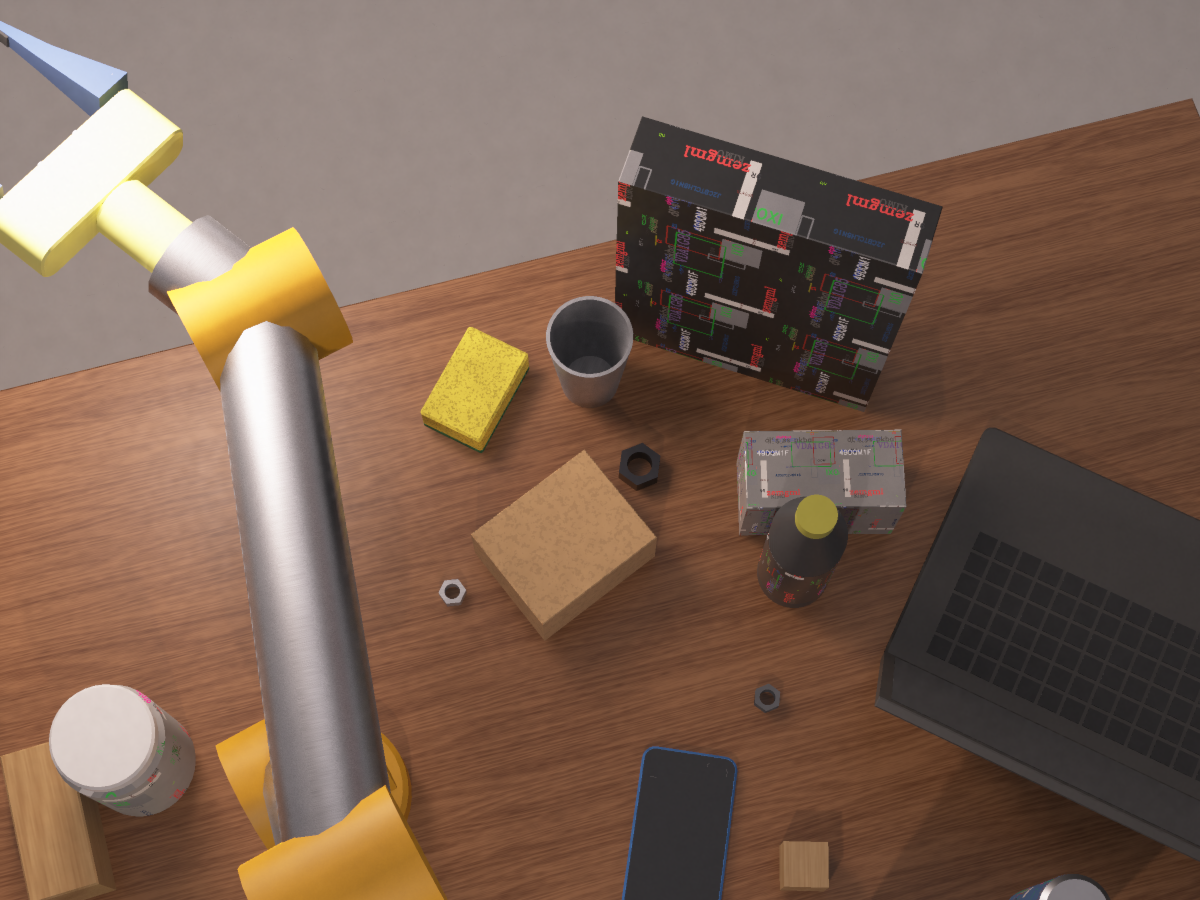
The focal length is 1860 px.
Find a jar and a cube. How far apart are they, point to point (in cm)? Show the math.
Jar: pixel (122, 750), depth ≈ 133.2 cm
Cube: pixel (804, 866), depth ≈ 140.8 cm
Gap across the image ≈ 50.7 cm
Depth gap = 140.8 − 133.2 = 7.6 cm
Distance = √(gap across the image² + depth gap²) = √(50.7² + 7.6²) = 51.3 cm
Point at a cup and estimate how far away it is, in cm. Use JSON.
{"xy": [589, 348], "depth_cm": 155.5}
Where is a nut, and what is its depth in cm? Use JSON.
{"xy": [452, 584], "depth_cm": 150.2}
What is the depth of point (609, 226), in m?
2.489
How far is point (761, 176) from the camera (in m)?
1.301
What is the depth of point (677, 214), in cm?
131.9
